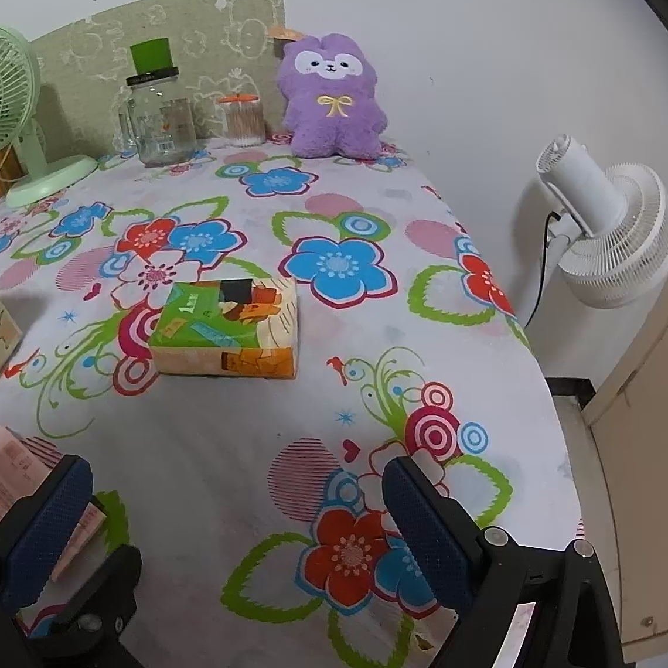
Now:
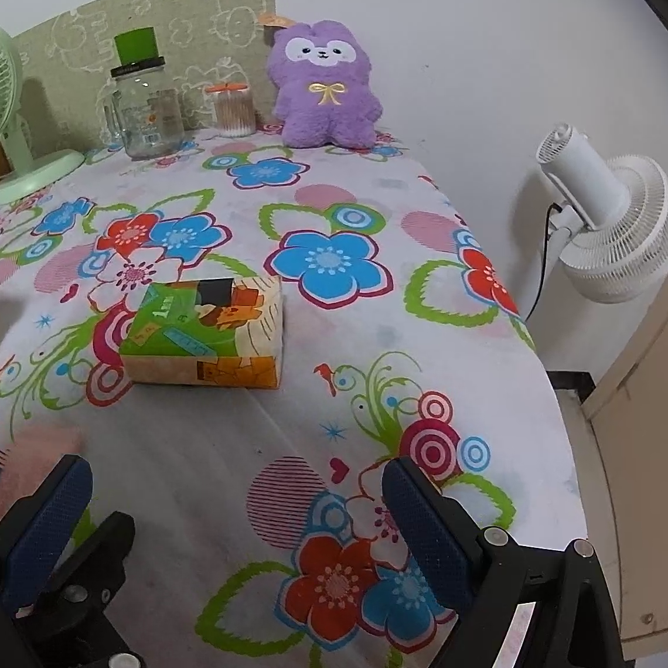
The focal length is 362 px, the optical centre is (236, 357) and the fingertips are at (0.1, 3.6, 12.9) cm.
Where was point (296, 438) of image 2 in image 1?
[312, 421]
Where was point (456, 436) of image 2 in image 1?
[456, 421]
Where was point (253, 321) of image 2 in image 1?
[273, 317]
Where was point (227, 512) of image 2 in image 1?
[250, 489]
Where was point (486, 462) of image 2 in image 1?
[484, 445]
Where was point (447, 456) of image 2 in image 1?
[448, 439]
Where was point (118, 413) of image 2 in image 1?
[146, 402]
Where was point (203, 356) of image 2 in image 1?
[227, 347]
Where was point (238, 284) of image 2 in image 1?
[258, 284]
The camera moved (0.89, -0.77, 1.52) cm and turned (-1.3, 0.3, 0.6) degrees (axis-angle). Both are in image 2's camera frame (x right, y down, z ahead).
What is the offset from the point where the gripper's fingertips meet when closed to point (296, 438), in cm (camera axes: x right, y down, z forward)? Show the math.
Match in image 1: (312, 421)
Lens distortion: small
Without the rotation = (312, 421) rotated by (1.3, -0.3, -0.6) degrees = (310, 412)
Shift in y = 412 - 438 = -26 px
Pixels from centre = 412 - 357 = 55 px
Depth = (focal length * move down - pixels from centre * move ahead) / shift = (362 * (-0.77) - 55 * 1.52) / (-26) = (-278.74 - 83.6) / (-26) = -362.34 / (-26) = 13.9 cm
Right of the camera = (x - centre x) * depth / focal length = (296 - 236) * 13.9 / 362 = 2.3 cm
Down from the camera = (y - centre y) * depth / focal length = (438 - 357) * 13.9 / 362 = 3.1 cm
From the fingertips = (right, down, depth) - fingertips = (2.3, 3.1, 13.9) - (0.1, 3.6, 12.9) = (2.2, -0.5, 1.0) cm
Between the fingers? maybe
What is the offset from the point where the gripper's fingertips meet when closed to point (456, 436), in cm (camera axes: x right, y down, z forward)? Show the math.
Match in image 1: (456, 421)
Lens distortion: too large to triangulate
Estimated depth ~ 13.3 cm
Right of the camera ~ 9.5 cm
Down from the camera ~ 3.4 cm
From the fingertips = (right, down, depth) - fingertips = (9.5, 3.4, 13.3) - (0.1, 3.6, 12.9) = (9.4, -0.2, 0.4) cm
Between the fingers? no
